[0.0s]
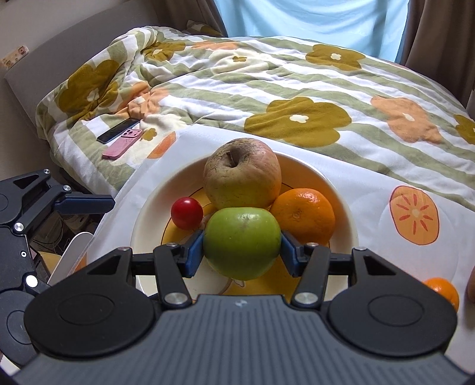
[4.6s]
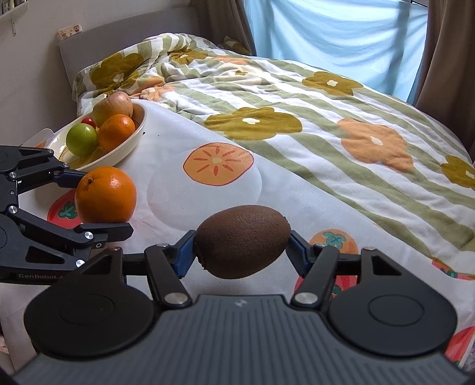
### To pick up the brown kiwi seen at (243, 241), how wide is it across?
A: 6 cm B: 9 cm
A

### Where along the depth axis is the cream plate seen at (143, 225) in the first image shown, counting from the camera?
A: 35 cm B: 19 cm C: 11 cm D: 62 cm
B

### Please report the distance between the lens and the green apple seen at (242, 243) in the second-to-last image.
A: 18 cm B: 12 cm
B

